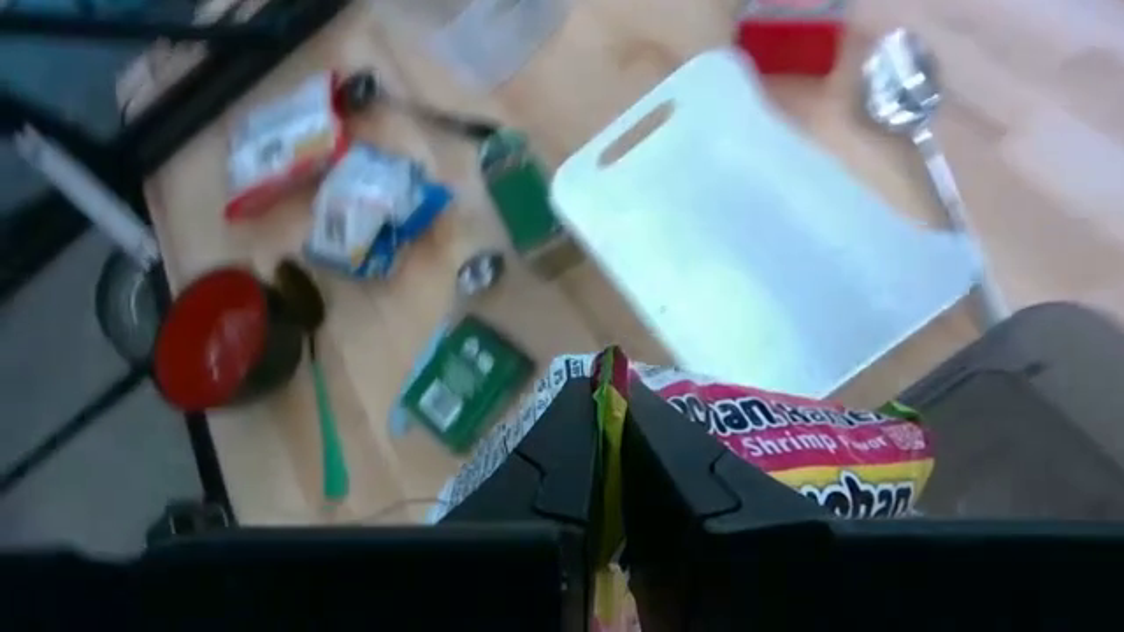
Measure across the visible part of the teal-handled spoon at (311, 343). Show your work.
Actual size ≈ 19.4 cm
Endpoints: (292, 261), (346, 493)
Size in pixels = sqrt((346 - 292)^2 + (493 - 261)^2) = 238 px
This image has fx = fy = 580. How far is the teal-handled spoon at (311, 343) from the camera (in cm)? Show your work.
Distance from the camera = focal length * actual size / size in pixels = 580 * 19.4 / 238 = 47.3 cm
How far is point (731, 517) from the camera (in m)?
0.060
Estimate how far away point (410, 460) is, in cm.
41.4
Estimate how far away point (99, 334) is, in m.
0.601
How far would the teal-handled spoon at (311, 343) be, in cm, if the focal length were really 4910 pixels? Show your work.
Distance from the camera = focal length * actual size / size in pixels = 4910 * 19.4 / 238 = 400.2 cm
